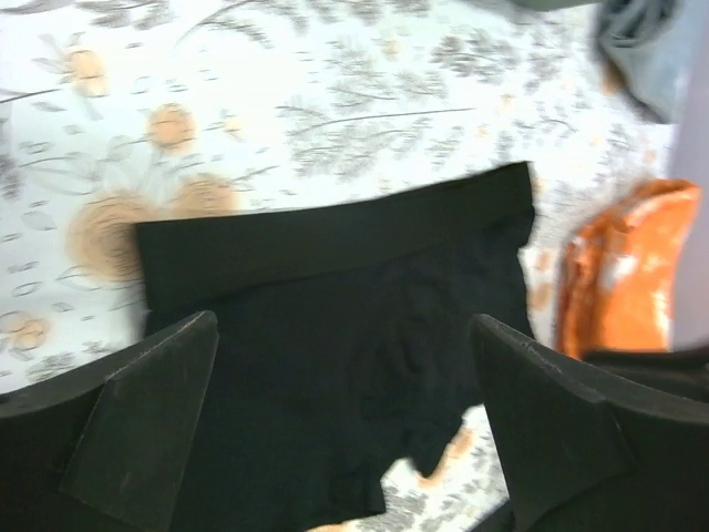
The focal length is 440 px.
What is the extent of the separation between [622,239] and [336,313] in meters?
0.326

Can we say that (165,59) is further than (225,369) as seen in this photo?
No

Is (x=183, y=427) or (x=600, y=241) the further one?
(x=600, y=241)

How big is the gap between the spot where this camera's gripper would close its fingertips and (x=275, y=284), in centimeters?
9.6

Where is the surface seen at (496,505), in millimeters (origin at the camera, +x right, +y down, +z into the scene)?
(171, 267, 487)

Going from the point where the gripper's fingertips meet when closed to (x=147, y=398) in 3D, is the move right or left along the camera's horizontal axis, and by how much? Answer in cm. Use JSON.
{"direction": "left", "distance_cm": 4.4}

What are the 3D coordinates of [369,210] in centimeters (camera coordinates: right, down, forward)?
(1.5, -3.8, 27.7)

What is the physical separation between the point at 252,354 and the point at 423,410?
7.09 inches

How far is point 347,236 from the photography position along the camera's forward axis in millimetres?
268

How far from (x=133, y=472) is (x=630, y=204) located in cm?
57.9

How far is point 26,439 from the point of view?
62 mm

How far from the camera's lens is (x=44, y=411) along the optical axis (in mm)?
66

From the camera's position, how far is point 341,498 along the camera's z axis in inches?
12.31

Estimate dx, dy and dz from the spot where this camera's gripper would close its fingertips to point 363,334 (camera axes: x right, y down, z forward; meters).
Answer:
(0.013, 0.024, 0.140)

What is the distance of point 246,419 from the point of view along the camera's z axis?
0.241 m

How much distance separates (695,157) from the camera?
24.70 inches

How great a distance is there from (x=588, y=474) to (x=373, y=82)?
240mm

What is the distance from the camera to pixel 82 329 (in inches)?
7.46

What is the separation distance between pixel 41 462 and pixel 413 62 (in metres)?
0.284

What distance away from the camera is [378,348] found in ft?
0.990

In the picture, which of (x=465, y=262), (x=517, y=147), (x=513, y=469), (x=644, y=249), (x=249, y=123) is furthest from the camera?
(x=644, y=249)

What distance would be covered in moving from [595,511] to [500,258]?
314 mm

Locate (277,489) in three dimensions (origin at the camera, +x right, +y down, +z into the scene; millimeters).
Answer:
(-43, 138, 271)

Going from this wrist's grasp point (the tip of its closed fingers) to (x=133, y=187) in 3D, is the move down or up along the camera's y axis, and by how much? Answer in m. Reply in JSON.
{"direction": "up", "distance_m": 0.054}

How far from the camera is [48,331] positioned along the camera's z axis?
0.181 m

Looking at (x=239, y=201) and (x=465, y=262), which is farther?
(x=465, y=262)

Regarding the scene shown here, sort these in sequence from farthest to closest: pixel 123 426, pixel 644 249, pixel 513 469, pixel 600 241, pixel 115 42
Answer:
pixel 644 249, pixel 600 241, pixel 115 42, pixel 513 469, pixel 123 426
